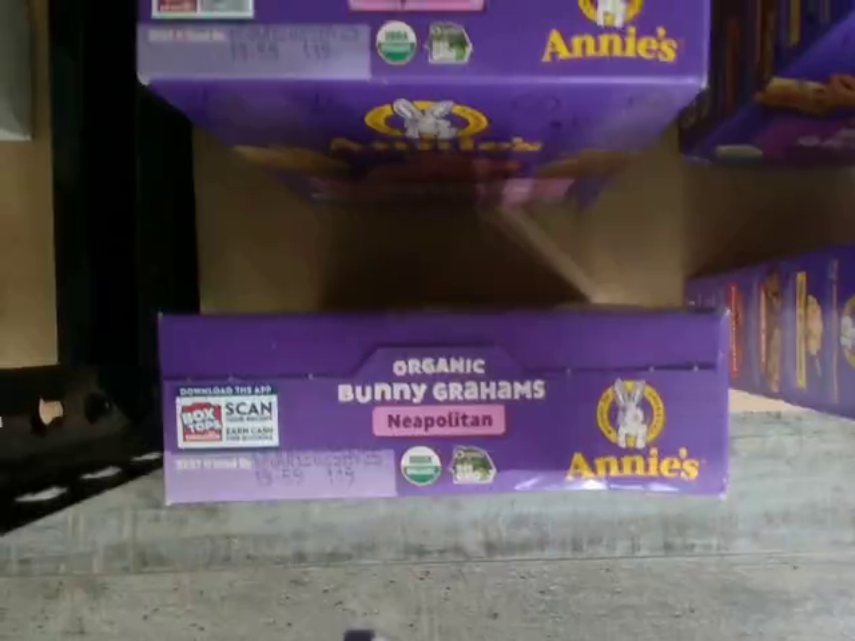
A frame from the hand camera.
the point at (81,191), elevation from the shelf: 0.145 m.
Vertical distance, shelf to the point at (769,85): 0.184 m.
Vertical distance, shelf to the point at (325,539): 0.000 m.
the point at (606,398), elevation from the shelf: 0.274 m.
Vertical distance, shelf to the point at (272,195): 0.080 m.
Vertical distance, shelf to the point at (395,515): 0.000 m.
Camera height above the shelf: 0.466 m.
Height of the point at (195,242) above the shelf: 0.084 m.
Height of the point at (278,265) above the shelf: 0.078 m.
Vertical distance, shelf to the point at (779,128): 0.136 m.
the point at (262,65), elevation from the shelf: 0.276 m.
